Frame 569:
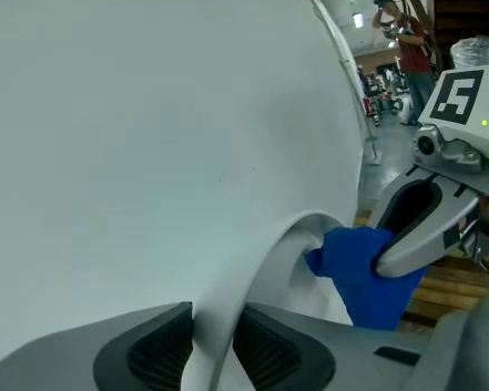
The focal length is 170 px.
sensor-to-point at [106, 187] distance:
134 mm.
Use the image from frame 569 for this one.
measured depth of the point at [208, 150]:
230 mm.
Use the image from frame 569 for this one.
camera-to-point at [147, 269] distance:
159 mm.
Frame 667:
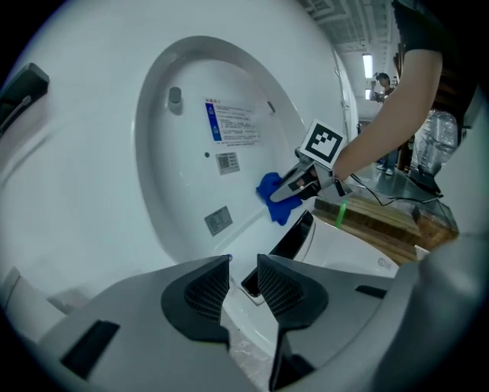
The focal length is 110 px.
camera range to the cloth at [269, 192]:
265 mm.
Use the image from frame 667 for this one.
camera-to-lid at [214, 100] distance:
188 mm.
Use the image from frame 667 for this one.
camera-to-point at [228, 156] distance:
216 mm.
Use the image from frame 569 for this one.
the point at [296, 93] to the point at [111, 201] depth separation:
313 mm.
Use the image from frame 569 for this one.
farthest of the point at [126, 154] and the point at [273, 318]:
The point at [126, 154].
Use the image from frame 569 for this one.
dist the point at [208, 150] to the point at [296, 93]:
373 mm.
